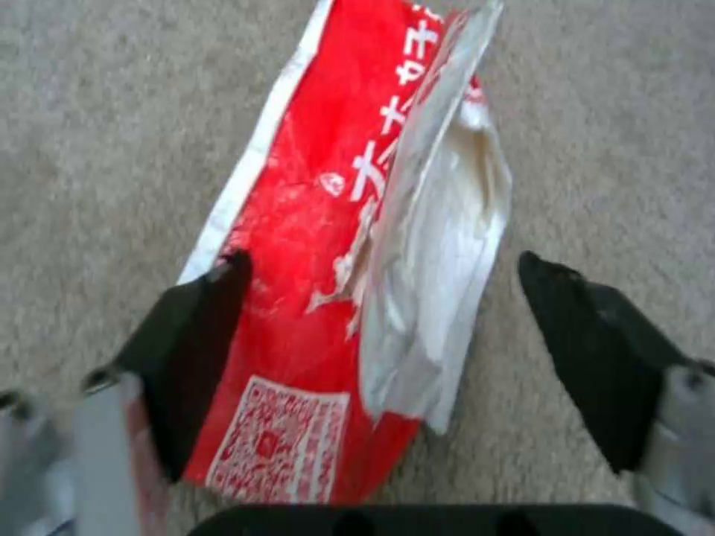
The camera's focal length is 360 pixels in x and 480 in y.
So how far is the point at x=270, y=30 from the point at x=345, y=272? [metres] Around 0.092 m.
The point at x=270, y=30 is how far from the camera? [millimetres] I'd say 157 mm.
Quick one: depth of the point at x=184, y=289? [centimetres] Its depth is about 9.6 cm.
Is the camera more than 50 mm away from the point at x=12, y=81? Yes.
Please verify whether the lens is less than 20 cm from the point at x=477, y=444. Yes.
